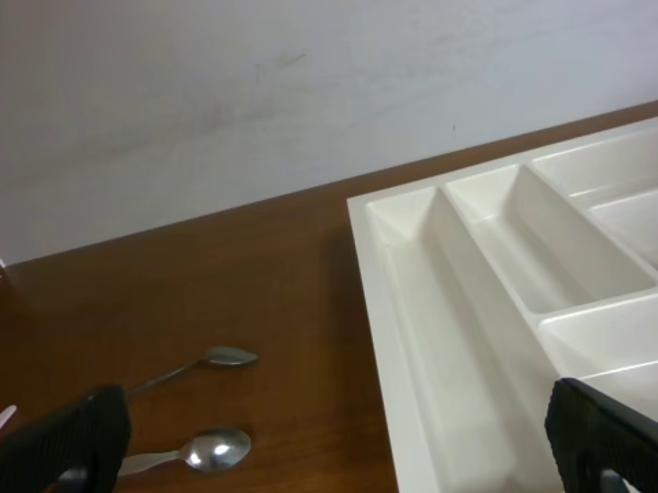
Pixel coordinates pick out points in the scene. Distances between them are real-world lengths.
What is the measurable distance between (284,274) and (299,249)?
42 mm

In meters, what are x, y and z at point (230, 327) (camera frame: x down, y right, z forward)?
(0.073, -0.087, 0.400)

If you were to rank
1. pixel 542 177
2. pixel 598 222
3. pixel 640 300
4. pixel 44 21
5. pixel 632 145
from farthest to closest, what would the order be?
1. pixel 44 21
2. pixel 632 145
3. pixel 542 177
4. pixel 598 222
5. pixel 640 300

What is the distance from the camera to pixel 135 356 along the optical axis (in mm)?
402

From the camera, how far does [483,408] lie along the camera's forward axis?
0.275m

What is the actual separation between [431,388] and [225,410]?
0.147 metres

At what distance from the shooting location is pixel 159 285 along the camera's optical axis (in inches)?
19.55

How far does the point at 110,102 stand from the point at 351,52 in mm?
300

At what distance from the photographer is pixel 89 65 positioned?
20.83 inches

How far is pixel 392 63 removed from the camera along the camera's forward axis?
0.539 meters

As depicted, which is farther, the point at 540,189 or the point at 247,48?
the point at 247,48

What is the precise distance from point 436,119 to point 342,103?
0.125 m

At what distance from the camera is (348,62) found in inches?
21.13

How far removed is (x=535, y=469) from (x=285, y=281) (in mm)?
269

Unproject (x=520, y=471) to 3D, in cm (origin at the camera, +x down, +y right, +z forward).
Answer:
(12.2, 10.3, 23.5)

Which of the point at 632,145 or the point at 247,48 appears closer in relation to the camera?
the point at 632,145

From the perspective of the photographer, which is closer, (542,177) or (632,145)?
(542,177)

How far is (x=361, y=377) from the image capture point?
1.028ft

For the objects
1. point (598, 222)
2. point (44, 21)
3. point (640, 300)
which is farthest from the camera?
point (44, 21)

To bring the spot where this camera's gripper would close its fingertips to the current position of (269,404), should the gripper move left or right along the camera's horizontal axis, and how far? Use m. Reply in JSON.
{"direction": "left", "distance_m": 0.044}

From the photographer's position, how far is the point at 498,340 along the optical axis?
303mm

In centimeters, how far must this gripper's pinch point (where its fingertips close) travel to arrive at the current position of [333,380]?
23.1

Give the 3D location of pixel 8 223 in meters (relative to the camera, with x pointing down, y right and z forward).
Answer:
(-0.031, -0.447, 0.629)

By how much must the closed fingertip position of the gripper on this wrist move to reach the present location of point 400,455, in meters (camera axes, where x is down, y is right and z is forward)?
(0.064, 0.032, 0.110)

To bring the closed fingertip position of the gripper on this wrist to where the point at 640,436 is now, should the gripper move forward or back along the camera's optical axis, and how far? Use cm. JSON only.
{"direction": "back", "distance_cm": 2.9}

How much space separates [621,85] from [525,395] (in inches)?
19.29

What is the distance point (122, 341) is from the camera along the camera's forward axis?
427 millimetres
